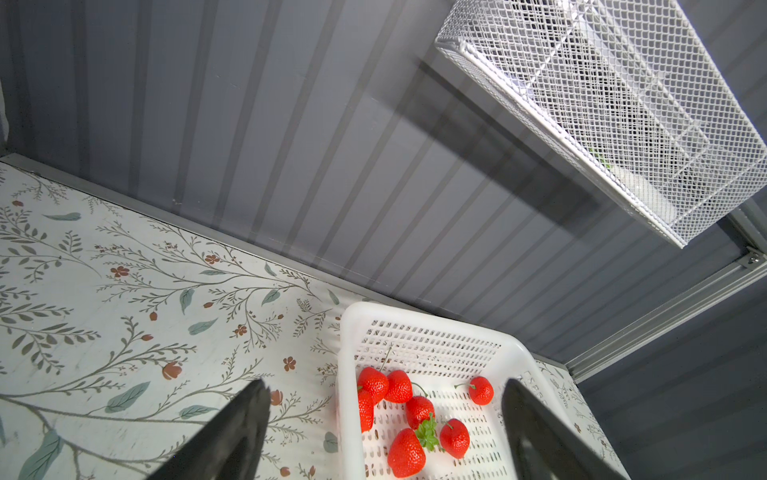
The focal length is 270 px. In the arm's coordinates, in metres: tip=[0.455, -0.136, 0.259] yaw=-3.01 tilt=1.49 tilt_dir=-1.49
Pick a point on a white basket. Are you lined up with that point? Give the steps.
White basket: pixel (443, 351)
Spot straight below the gripper: below the picture
Gap right in the picture ≈ 0.204 m
Gap up in the picture ≈ 0.200 m
Picture right, in the arm's axes = (cos(yaw), sin(yaw)) = (cos(-3.01), sin(-3.01)) = (-0.991, -0.131)
Picture up, in the arm's axes = (-sin(yaw), cos(yaw)) = (0.131, -0.991)
Move = gap right × picture right + gap up × picture up = 0.204 × (-0.991, -0.131) + 0.200 × (0.131, -0.991) = (-0.176, -0.225) m
Goal = tip + move = (0.455, -0.136) + (-0.176, -0.225) = (0.279, -0.361) m
Length of the move = √((-0.176)² + (-0.225)²) = 0.286 m
Lined up (within 0.02 m)? 0.286 ≥ 0.02, so no
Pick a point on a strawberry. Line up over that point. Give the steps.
Strawberry: pixel (454, 435)
Spot straight below the gripper: below the picture
Gap right in the picture ≈ 0.222 m
Gap up in the picture ≈ 0.111 m
Picture right, in the arm's axes = (cos(yaw), sin(yaw)) = (cos(-3.01), sin(-3.01)) = (-0.991, -0.131)
Picture up, in the arm's axes = (-sin(yaw), cos(yaw)) = (0.131, -0.991)
Move = gap right × picture right + gap up × picture up = 0.222 × (-0.991, -0.131) + 0.111 × (0.131, -0.991) = (-0.205, -0.139) m
Goal = tip + move = (0.455, -0.136) + (-0.205, -0.139) = (0.250, -0.275) m
Length of the move = √((-0.205)² + (-0.139)²) = 0.248 m
Lined up before the move (within 0.02 m)? 0.248 ≥ 0.02, so no
